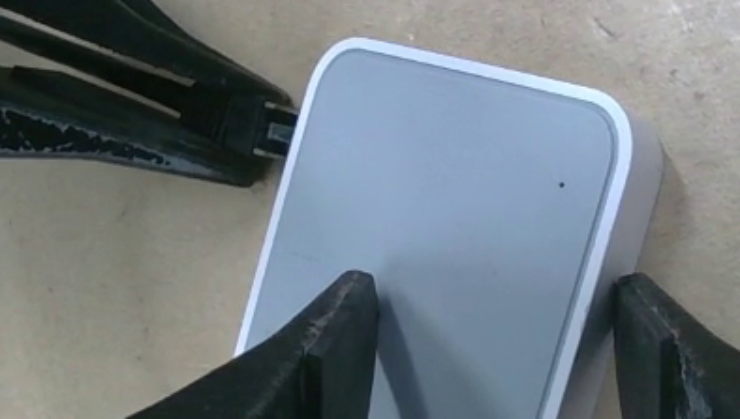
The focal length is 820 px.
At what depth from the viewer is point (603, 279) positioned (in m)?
0.134

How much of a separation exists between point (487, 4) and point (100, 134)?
0.271 ft

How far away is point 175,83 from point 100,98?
17 mm

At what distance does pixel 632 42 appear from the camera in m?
0.154

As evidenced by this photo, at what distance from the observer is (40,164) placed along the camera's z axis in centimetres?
25.5

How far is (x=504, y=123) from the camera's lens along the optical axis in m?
0.143

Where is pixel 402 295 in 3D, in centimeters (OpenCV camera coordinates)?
(0.6, 1.6, 15.1)

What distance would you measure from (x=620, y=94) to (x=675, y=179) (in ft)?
0.067

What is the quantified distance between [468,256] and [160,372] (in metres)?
0.107

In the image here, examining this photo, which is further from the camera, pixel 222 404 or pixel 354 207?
pixel 354 207

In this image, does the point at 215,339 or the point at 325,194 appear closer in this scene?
the point at 325,194

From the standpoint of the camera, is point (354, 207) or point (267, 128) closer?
point (354, 207)

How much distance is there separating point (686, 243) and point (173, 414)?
0.313 ft

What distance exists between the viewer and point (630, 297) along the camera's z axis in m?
0.128

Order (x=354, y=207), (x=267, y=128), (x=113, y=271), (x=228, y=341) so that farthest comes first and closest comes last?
(x=113, y=271)
(x=228, y=341)
(x=267, y=128)
(x=354, y=207)

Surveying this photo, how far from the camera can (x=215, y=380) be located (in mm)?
106

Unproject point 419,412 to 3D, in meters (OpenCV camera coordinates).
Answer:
(0.009, 0.036, 0.147)

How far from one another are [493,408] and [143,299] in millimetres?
117

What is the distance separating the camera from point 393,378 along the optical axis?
5.92 inches

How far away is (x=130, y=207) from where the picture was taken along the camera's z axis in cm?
23.1

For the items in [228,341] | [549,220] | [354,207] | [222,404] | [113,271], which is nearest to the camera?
[222,404]

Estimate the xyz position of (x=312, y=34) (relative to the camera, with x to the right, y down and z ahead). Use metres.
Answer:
(-0.013, -0.042, 0.201)

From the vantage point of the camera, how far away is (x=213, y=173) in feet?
0.611
